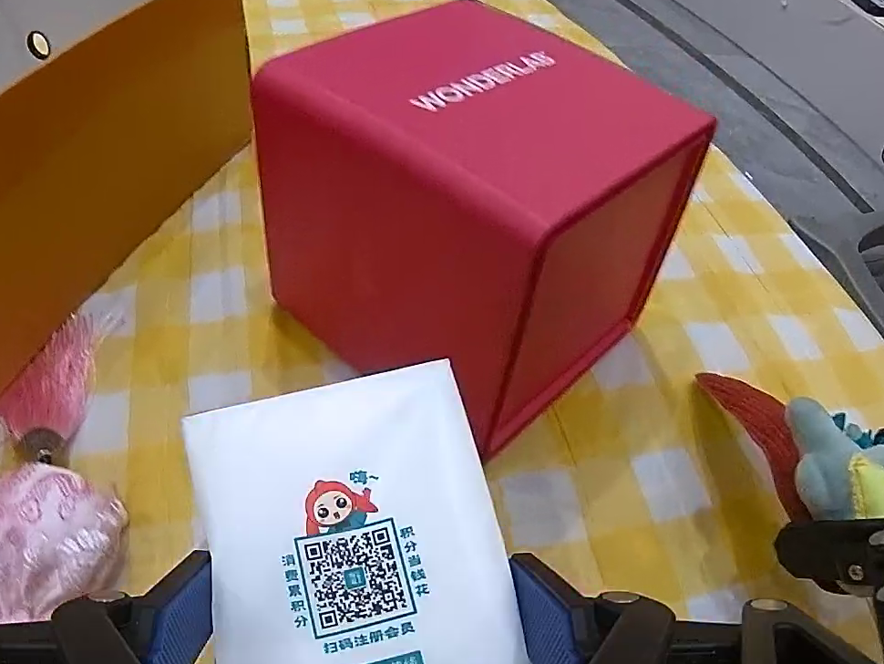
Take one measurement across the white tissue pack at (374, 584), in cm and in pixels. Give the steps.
Real size ≈ 5.9 cm
Edges: (214, 618), (505, 557)
Size in pixels = sqrt((505 - 214)^2 + (618 - 557)^2) = 297 px
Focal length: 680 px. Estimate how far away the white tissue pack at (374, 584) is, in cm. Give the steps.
Depth = focal length * real size / size in pixels = 680 * 5.9 / 297 = 13.5 cm
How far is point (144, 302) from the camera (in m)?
0.288
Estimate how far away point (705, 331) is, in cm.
28.4
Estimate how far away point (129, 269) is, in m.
0.300
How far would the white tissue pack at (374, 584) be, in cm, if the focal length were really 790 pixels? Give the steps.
Depth = focal length * real size / size in pixels = 790 * 5.9 / 297 = 15.7 cm
